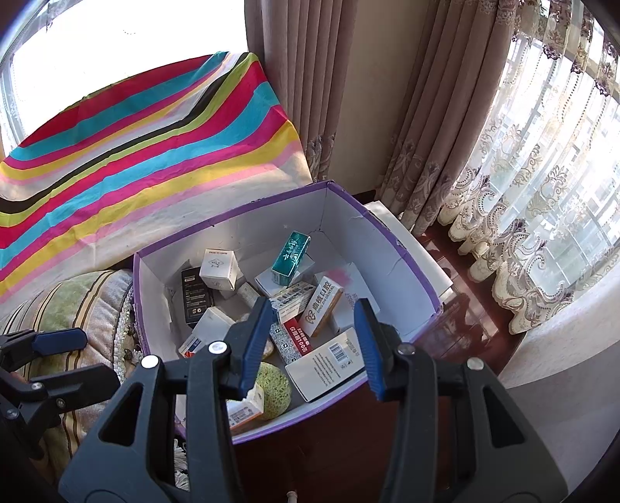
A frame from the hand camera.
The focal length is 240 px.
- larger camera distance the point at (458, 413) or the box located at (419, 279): the box located at (419, 279)
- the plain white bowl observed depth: no plain white bowl visible
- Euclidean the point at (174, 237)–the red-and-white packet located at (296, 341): 20.1 cm
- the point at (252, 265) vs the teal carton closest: the teal carton
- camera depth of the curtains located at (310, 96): 55.9 cm
